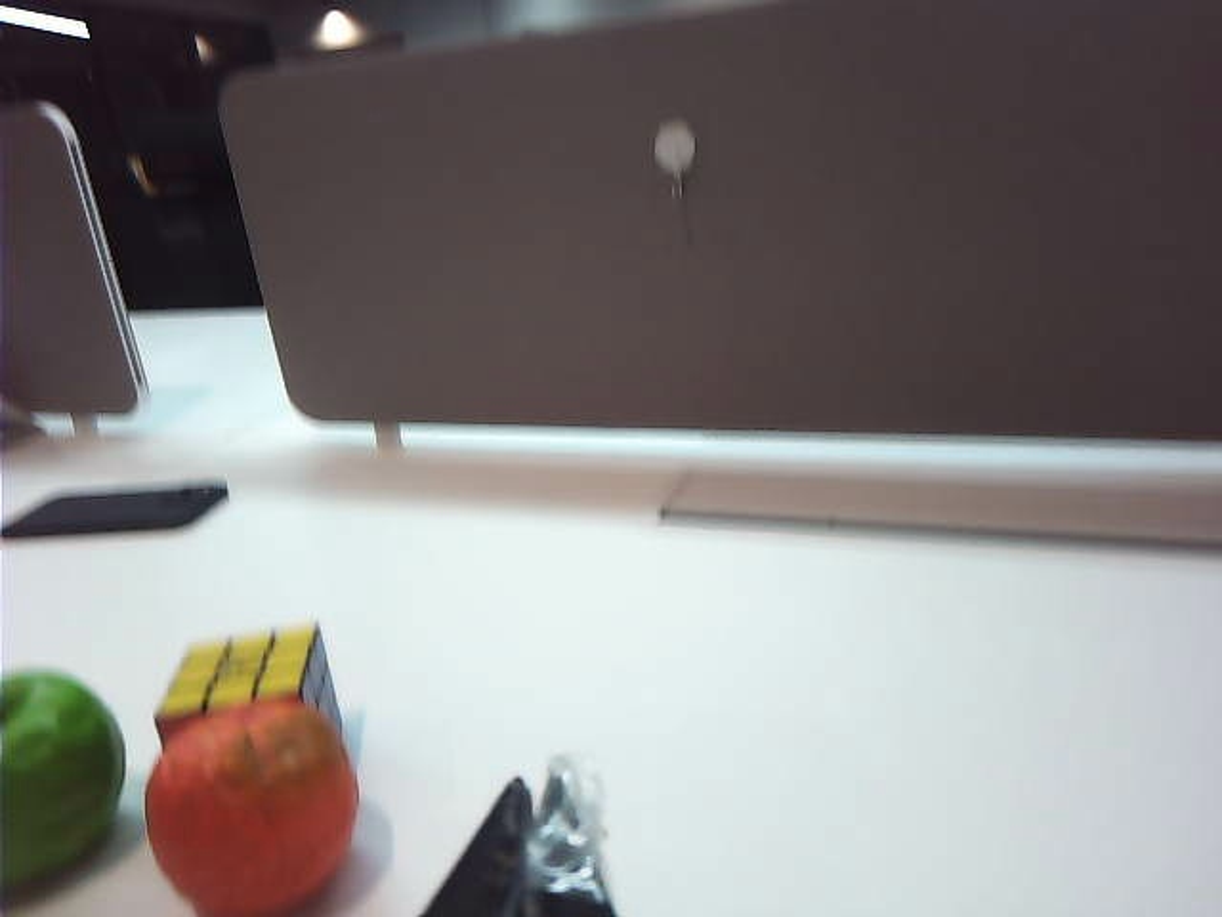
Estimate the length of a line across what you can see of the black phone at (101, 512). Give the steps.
Real span ~ 16.1 cm
Endpoints: (17, 520), (216, 503)
Span in pixels = sqrt((216 - 17)**2 + (520 - 503)**2) = 200 px
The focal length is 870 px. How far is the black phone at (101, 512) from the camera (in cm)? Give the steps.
Distance from the camera = focal length * real span / span in pixels = 870 * 16.1 / 200 = 70.0 cm
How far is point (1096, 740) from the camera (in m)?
0.367
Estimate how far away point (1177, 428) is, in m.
0.598
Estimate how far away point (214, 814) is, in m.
0.293
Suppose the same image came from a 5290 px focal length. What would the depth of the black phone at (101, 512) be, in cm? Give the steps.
Distance from the camera = focal length * real span / span in pixels = 5290 * 16.1 / 200 = 425.8 cm
